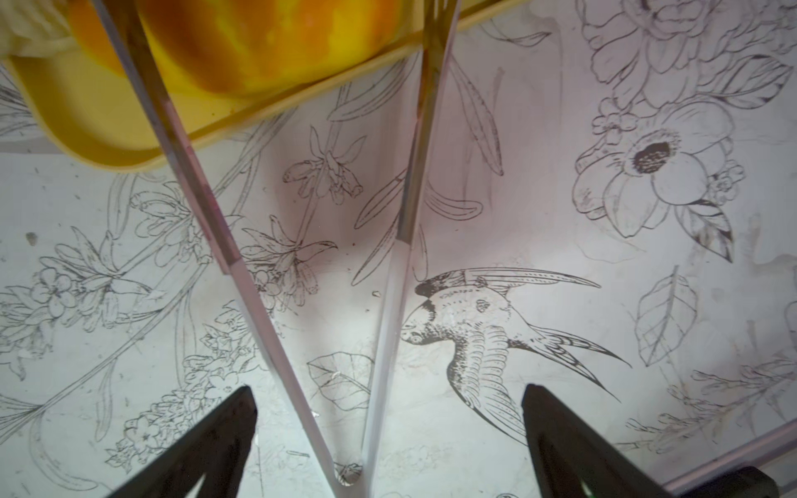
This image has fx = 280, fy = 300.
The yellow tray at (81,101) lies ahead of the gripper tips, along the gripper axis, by 8 centimeters.
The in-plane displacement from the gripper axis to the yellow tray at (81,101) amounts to 14 centimeters to the left and 9 centimeters up.
